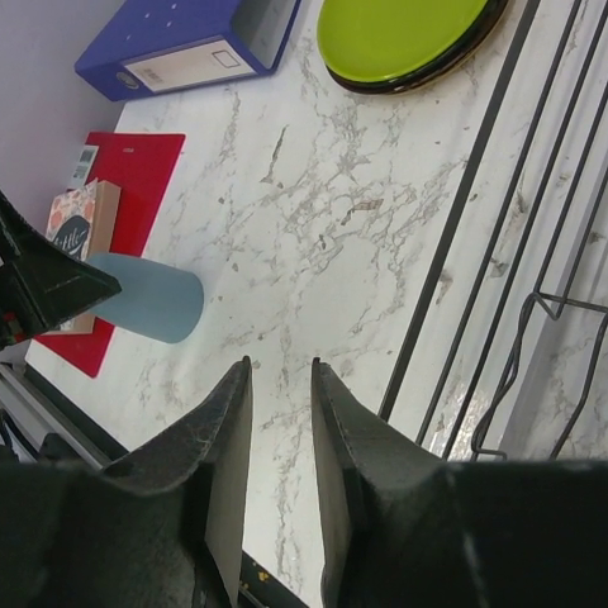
In a vertically flipped version of this photo, is the plain light blue cup on the right or left?
(A) right
(B) left
Answer:
(B) left
Which image half, left or right, should the arm drop a lid in so it is on the other side from the plain light blue cup?
(A) left
(B) right
Answer:
(B) right
